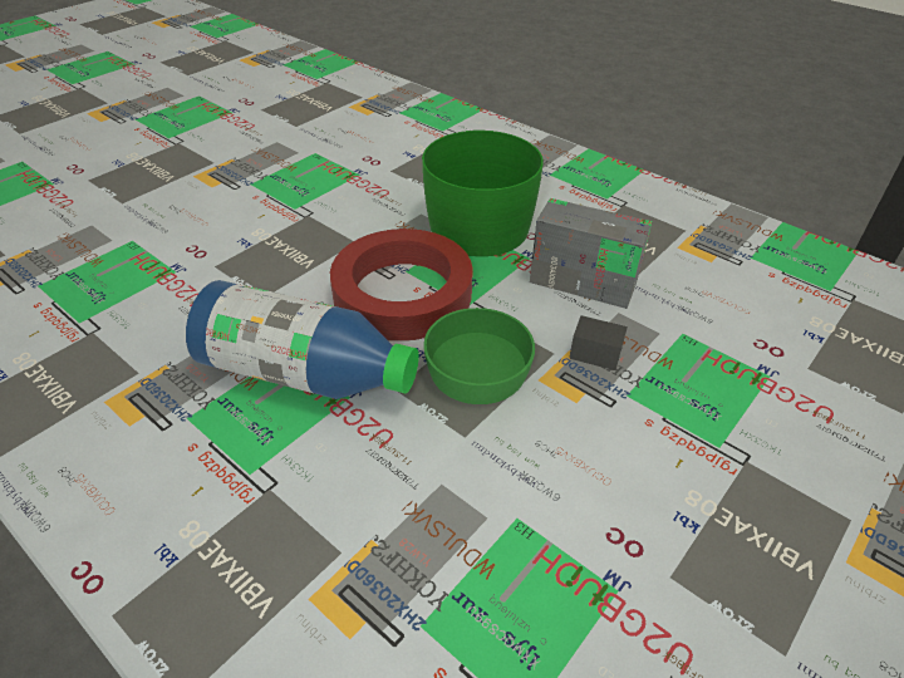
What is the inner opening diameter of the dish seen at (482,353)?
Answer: 0.072 m
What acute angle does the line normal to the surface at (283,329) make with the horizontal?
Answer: 60°
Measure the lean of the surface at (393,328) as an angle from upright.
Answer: 0°
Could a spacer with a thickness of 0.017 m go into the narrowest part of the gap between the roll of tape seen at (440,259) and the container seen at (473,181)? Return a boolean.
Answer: false
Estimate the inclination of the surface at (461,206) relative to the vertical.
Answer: 3°
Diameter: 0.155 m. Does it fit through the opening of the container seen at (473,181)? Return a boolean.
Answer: false
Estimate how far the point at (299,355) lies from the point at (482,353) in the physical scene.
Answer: 0.133 m
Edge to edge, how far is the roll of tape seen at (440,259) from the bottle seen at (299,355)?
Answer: 0.020 m
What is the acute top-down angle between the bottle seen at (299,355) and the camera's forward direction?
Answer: 73°
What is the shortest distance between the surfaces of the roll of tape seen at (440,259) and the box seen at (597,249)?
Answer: 0.048 m
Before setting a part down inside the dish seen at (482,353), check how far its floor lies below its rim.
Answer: 0.020 m
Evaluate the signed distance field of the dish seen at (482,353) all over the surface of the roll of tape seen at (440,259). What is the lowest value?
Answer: 0.007 m
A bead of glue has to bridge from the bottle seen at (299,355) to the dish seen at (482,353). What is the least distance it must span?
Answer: 0.007 m
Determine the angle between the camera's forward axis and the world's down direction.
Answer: 46°
